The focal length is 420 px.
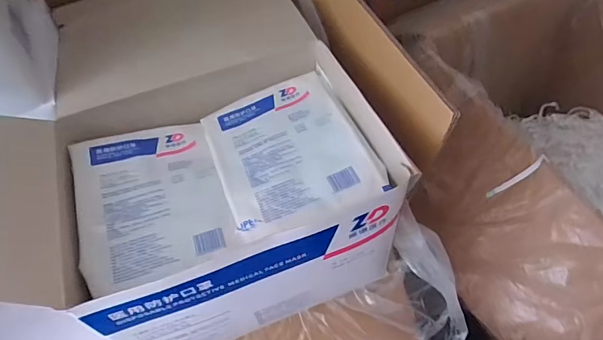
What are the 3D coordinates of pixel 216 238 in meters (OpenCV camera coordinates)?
(-0.069, 0.055, 0.342)

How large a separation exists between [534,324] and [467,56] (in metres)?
0.444

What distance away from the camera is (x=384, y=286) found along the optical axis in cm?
47.7

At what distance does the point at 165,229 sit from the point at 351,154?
0.169m

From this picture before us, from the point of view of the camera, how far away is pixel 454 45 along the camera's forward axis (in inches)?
27.33

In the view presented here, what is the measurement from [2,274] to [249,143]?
21.3 centimetres

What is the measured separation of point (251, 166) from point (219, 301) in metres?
0.118

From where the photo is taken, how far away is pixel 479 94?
58.7cm

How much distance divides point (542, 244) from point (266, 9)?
0.431m

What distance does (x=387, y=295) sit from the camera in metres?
0.477

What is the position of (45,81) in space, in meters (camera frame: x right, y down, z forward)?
(-0.249, -0.085, 0.411)

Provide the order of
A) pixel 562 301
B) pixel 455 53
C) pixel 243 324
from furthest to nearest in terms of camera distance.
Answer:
pixel 455 53 > pixel 562 301 > pixel 243 324

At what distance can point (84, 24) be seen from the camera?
50.9 centimetres

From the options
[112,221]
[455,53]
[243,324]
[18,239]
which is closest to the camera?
[18,239]

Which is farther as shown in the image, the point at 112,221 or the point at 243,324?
the point at 243,324

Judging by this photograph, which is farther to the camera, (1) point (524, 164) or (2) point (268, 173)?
(1) point (524, 164)

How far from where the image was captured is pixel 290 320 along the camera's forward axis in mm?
454

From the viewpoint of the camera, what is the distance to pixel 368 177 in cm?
35.4

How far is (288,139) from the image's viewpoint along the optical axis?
393 mm

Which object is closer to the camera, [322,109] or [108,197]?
[108,197]

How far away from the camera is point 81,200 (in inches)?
14.19

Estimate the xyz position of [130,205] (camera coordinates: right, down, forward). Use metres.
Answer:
(-0.145, 0.030, 0.359)
